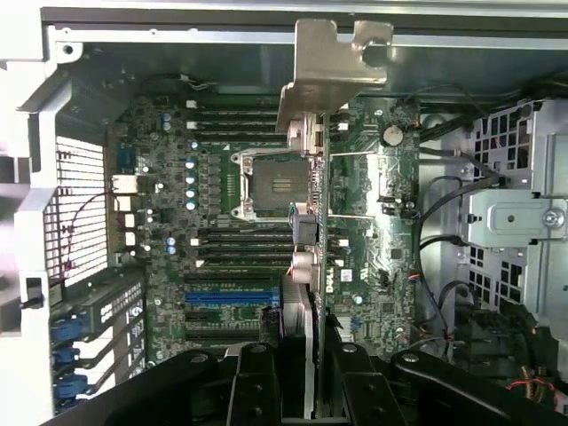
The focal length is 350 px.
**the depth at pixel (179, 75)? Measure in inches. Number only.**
11.6

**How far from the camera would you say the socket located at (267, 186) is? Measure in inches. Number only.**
13.9

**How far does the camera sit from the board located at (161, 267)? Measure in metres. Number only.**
0.361

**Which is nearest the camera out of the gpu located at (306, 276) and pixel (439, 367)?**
pixel (439, 367)

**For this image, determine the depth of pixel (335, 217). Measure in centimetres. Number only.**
36.0

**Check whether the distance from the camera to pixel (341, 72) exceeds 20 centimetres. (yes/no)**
No

